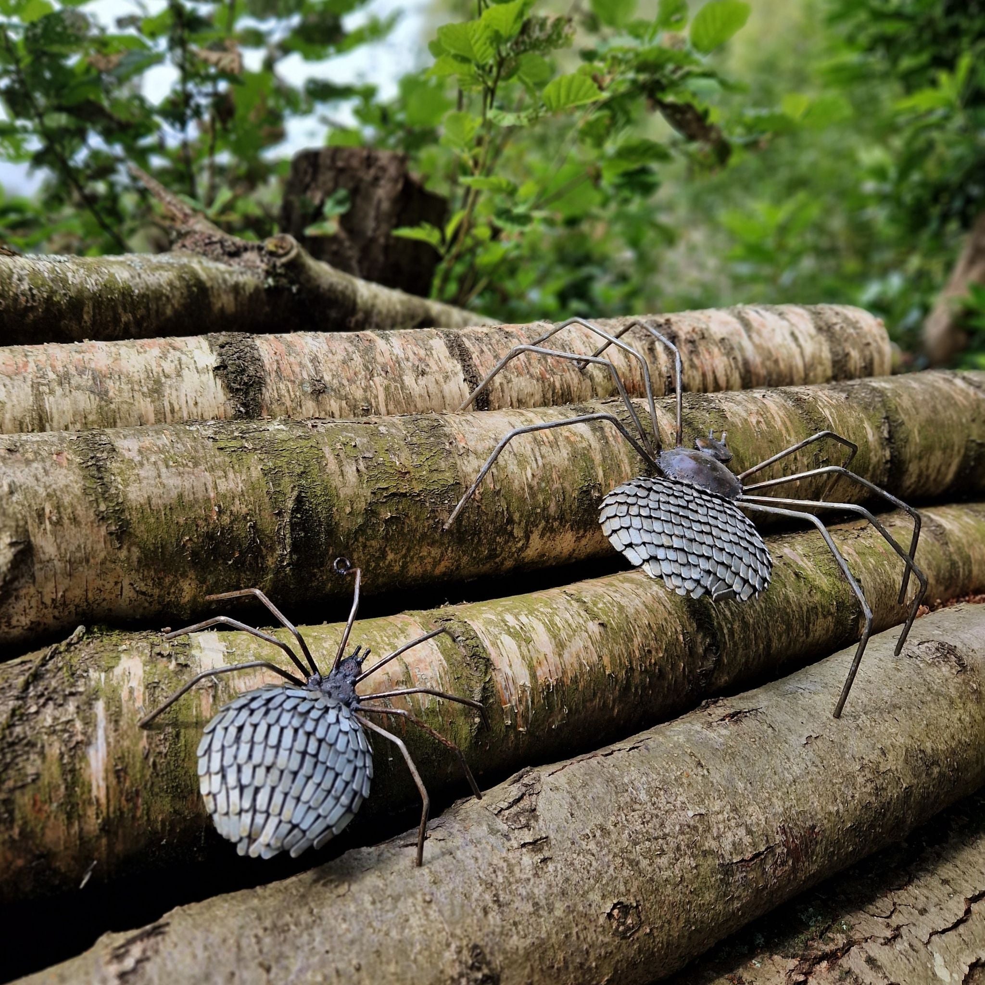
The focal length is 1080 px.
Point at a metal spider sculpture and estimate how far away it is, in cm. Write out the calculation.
Position in the image: (704, 499)
Opposite edges: (491, 373), (913, 618)
Apparent size = √((913 − 491)² + (618 − 373)²) = 488 px
Real size ≈ 26.2 cm
Depth = focal length × real size ÷ apparent size = 1080 × 26.2 ÷ 488 = 58.0 cm
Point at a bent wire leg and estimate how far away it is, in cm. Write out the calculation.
Position in the image: (847, 575)
Opposite edges: (794, 510), (861, 662)
Apparent size = √((861 − 794)² + (662 − 510)²) = 166 px
Real size ≈ 9.9 cm
Depth = focal length × real size ÷ apparent size = 1080 × 9.9 ÷ 166 = 64.4 cm
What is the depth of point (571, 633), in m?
0.608
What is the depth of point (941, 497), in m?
0.897
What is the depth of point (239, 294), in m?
0.787
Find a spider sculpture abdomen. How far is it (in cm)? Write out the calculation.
Position in the image: (686, 539)
Opposite edges: (603, 499), (768, 578)
Apparent size = √((768 − 603)² + (578 − 499)²) = 183 px
Real size ≈ 9.7 cm
Depth = focal length × real size ÷ apparent size = 1080 × 9.7 ÷ 183 = 57.2 cm
